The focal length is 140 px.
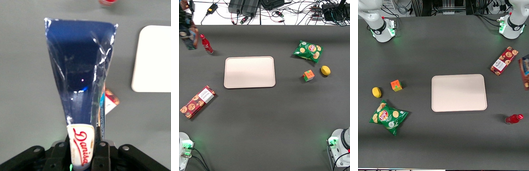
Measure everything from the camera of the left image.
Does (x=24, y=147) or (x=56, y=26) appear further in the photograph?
(x=24, y=147)

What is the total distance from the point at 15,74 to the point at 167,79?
0.574 meters

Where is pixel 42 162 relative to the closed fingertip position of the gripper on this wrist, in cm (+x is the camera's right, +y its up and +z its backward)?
(-3.2, -0.5, 5.6)

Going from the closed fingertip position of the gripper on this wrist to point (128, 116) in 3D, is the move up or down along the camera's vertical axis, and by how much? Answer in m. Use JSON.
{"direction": "down", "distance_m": 0.076}

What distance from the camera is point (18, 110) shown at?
58.7 cm

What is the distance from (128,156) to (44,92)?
49.3cm

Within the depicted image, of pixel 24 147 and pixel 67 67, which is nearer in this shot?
pixel 67 67

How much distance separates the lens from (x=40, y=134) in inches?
24.98

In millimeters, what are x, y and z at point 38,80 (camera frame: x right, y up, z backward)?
(-175, 17, -531)

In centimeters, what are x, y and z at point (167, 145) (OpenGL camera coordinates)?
(39.7, -29.3, -64.2)

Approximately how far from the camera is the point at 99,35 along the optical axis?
8.9 centimetres

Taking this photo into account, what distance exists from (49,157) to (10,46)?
0.481 meters

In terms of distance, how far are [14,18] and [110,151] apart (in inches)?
19.46

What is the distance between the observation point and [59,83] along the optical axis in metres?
0.091

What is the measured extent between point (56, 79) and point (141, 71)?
47.0cm

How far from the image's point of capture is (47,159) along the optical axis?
101 mm

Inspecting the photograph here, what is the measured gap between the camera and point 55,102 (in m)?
0.567

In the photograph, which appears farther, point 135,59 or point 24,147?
point 24,147

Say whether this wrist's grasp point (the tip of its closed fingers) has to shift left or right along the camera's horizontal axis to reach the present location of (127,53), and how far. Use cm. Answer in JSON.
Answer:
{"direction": "right", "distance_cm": 14.8}

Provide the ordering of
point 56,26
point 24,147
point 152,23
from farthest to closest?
point 24,147
point 152,23
point 56,26

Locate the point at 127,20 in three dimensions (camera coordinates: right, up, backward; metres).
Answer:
(0.134, 0.211, -0.439)

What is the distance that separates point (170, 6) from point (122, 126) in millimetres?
478

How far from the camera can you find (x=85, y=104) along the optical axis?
0.299 feet

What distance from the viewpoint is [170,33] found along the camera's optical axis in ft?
1.457

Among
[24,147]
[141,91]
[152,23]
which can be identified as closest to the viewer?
[152,23]

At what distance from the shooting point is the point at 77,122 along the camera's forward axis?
0.093 m

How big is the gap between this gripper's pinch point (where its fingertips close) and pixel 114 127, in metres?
0.479
